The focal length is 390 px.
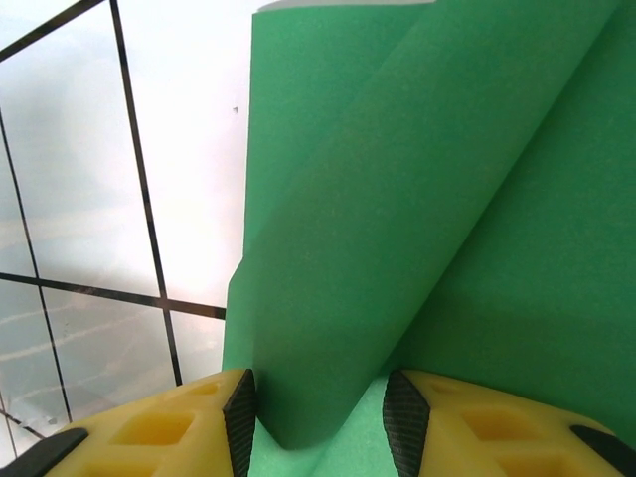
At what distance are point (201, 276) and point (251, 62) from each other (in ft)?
0.212

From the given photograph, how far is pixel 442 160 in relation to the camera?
6.5 centimetres

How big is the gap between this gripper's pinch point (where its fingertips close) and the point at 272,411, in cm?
1.4

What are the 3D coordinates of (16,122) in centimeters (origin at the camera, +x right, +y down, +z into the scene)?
(-13.1, -5.2, 16.9)

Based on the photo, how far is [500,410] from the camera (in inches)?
2.72

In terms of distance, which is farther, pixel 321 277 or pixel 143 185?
pixel 143 185

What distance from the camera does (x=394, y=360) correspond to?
0.273 feet

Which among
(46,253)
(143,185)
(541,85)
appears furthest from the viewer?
(46,253)

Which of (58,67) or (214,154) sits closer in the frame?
(214,154)

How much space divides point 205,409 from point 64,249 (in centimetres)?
13.7

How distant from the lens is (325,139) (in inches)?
3.12

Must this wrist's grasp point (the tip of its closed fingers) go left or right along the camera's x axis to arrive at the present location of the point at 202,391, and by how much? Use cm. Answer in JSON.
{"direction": "left", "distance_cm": 2.5}

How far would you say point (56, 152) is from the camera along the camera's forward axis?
15.6cm

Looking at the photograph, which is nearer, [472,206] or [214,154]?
[472,206]

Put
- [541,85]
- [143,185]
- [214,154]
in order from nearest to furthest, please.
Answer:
[541,85] → [214,154] → [143,185]

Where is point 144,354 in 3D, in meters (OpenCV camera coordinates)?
(-0.067, 0.043, 0.150)

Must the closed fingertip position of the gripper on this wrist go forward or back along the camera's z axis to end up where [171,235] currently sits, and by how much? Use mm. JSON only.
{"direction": "forward", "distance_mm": 33}

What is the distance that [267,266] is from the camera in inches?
3.48

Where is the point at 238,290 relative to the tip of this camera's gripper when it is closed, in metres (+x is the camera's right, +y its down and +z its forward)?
(-0.022, -0.022, 0.006)

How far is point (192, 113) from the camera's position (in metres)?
0.110

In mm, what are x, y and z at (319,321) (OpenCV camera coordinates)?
(0, 16, 81)

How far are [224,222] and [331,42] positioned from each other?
0.056m

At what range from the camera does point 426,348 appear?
7.9 cm

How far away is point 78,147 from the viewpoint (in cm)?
14.6

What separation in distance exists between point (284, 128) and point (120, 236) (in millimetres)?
86

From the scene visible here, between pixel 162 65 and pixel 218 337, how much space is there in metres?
0.083
